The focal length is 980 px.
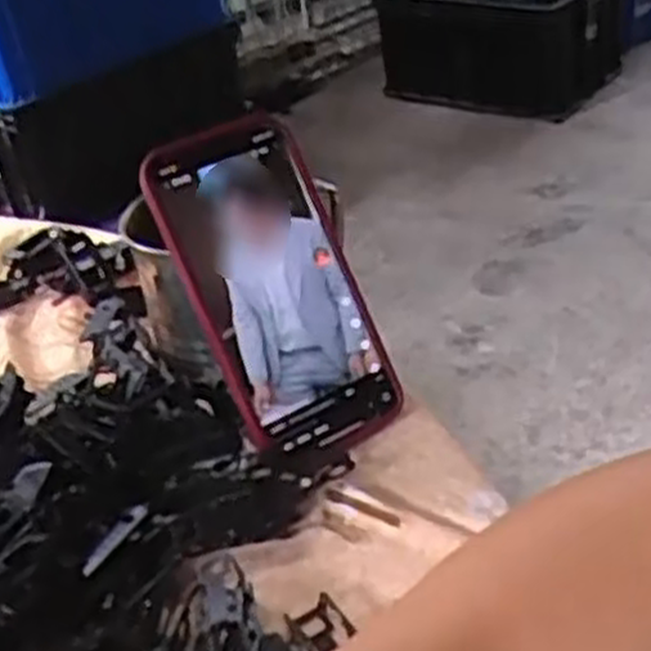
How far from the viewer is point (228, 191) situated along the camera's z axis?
17.63 inches

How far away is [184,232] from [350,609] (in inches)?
6.84

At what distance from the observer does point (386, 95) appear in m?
2.014

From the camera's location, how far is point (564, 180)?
1986mm

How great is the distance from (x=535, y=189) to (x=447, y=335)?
18.58 inches

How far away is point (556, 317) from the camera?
169.1 centimetres

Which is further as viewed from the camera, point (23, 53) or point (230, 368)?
point (23, 53)

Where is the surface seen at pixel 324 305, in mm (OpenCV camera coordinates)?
(0, -9, 464)

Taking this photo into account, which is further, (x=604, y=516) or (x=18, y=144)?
(x=18, y=144)

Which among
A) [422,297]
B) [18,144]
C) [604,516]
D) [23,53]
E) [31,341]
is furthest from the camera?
[422,297]

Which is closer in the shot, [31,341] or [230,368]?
[230,368]

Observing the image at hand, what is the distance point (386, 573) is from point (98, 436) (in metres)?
0.140

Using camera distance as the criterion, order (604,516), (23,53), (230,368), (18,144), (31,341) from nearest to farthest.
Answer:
(604,516) < (230,368) < (31,341) < (23,53) < (18,144)

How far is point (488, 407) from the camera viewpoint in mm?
1549

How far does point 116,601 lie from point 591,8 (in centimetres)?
228.7

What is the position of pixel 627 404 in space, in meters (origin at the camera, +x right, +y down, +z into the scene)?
(0.482, 0.126, 1.564)

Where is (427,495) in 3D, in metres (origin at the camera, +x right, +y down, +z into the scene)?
(0.046, 0.076, 0.438)

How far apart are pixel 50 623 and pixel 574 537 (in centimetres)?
19.2

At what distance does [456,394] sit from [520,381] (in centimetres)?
11.4

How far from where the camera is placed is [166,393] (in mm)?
485

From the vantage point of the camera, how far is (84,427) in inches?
17.38

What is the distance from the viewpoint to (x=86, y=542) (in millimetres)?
404

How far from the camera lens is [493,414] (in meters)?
1.538
